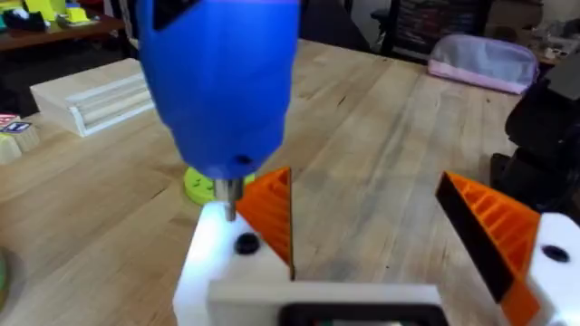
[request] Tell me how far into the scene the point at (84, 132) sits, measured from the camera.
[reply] 520 mm.
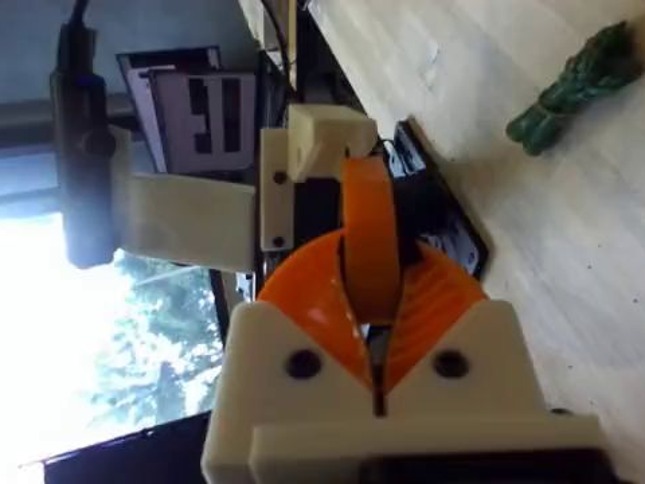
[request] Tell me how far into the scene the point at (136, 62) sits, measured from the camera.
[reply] 2152 mm.
